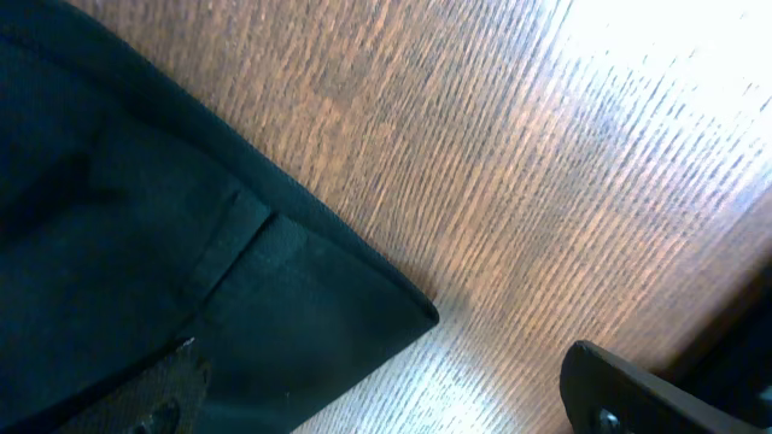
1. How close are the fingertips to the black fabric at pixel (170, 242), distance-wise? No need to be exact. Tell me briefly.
75 millimetres, roughly.
